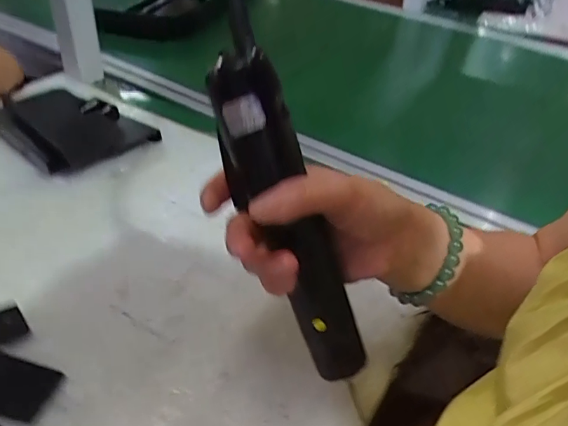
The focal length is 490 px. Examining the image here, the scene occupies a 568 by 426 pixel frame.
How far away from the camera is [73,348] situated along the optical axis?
1.164ft

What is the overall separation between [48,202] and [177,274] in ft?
0.56

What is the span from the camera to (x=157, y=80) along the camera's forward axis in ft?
2.15

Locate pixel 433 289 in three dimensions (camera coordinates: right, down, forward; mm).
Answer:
(99, 51, 326)

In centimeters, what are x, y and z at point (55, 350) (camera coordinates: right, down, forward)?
(-16.1, 9.7, 34.8)

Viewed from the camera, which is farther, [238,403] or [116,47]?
[116,47]

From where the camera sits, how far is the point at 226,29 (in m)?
0.63

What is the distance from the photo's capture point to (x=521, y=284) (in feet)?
1.30

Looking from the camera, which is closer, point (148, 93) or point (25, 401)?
point (25, 401)

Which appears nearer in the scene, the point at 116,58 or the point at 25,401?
the point at 25,401

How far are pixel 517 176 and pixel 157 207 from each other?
0.83 m

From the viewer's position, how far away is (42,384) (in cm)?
32.7

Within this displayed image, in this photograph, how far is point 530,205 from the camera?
107.6 centimetres

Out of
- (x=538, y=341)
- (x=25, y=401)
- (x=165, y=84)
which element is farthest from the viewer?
(x=165, y=84)

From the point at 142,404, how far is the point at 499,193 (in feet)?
2.95

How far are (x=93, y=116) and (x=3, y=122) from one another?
92mm

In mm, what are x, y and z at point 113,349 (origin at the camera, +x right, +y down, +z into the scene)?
(-124, 100, 359)

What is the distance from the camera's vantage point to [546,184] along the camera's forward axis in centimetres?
107.1

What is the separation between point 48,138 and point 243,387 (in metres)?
0.34

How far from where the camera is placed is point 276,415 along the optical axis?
32.7 cm

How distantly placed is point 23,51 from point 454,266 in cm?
76.9

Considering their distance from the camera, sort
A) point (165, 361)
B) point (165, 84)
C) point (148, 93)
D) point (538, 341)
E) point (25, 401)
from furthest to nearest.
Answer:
point (148, 93), point (165, 84), point (165, 361), point (25, 401), point (538, 341)

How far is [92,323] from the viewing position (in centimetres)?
37.1
